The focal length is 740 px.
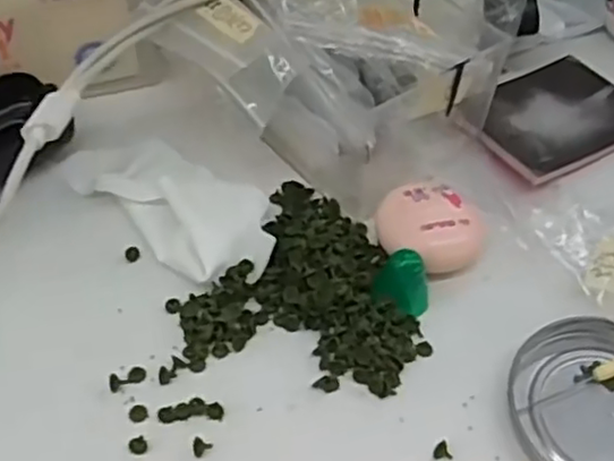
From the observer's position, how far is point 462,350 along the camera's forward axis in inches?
12.18

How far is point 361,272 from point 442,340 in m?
0.045

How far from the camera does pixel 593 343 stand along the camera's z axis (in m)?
0.310

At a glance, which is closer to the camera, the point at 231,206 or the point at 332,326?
the point at 332,326

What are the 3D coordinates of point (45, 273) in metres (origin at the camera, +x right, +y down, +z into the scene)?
(-0.117, 0.019, 0.333)

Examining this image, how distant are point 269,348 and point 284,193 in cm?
8.7

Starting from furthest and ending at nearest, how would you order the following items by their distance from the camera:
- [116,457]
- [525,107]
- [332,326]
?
1. [525,107]
2. [332,326]
3. [116,457]

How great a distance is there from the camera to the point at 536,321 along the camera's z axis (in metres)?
0.311

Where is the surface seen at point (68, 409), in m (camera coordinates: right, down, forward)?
(-0.094, 0.071, 0.292)

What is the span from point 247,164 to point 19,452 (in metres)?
0.170

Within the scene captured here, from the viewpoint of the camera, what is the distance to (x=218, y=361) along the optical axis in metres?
0.304

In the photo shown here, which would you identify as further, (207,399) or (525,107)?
(525,107)

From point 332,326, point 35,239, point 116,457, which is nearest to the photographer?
point 116,457

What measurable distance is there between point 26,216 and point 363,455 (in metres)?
0.196

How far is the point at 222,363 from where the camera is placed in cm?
30.4

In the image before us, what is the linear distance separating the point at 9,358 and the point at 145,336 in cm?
5.6

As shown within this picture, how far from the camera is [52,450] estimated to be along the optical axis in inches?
11.08

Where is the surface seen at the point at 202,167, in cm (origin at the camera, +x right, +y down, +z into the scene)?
(-5.2, -3.2, 36.9)

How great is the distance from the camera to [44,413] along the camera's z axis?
0.953 feet

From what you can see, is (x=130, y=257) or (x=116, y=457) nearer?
(x=116, y=457)

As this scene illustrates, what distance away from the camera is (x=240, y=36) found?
33.0cm

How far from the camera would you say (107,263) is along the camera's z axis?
33.5 centimetres

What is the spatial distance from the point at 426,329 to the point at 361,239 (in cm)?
5.1
